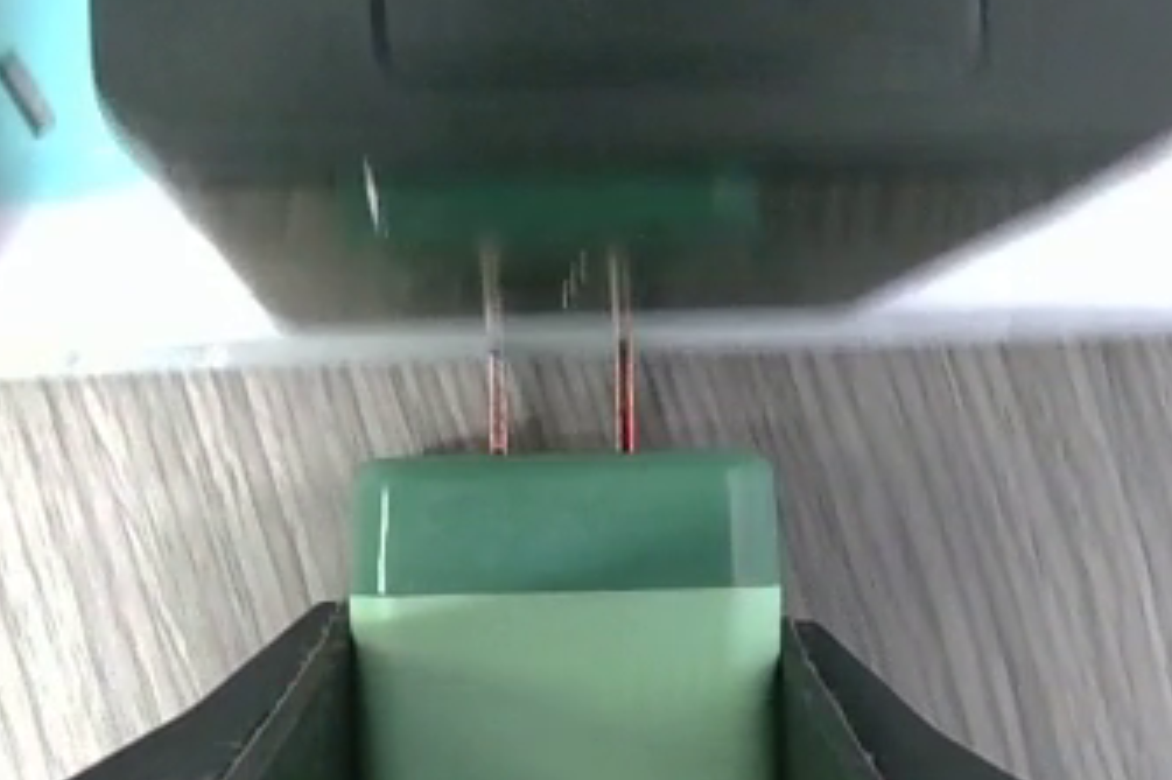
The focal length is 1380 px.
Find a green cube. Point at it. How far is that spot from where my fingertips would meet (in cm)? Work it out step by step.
Where the fingertips would meet: at (570, 654), depth ≈ 14.9 cm
Green cube: at (565, 613), depth ≈ 12.6 cm
Forward = object depth - fingertip depth = 12.6 - 14.9 = -2.3 cm
Right of the fingertips ≈ 0.0 cm
Down from the fingertips ≈ -0.6 cm
Distance = √(forward² + right² + down²) = √((-2.3)² + 0.0² + (-0.6)²) = 2.4 cm
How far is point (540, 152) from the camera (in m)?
0.071
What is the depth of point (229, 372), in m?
0.153
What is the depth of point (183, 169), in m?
0.072
